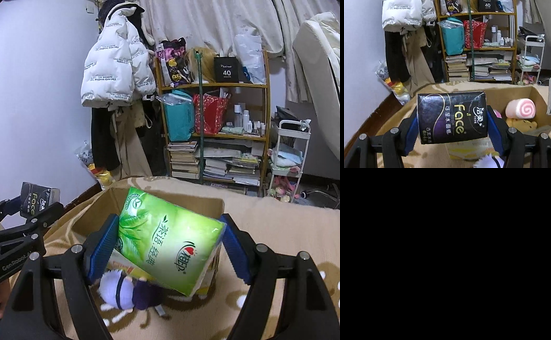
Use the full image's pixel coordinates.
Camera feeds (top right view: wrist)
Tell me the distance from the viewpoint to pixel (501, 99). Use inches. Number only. 11.8
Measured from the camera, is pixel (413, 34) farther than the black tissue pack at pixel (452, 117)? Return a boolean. true
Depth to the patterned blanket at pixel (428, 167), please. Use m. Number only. 0.238
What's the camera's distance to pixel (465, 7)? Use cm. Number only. 84.9
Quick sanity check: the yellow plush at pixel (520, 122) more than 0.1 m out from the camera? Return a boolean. true
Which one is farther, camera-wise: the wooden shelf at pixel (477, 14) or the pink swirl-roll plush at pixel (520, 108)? wooden shelf
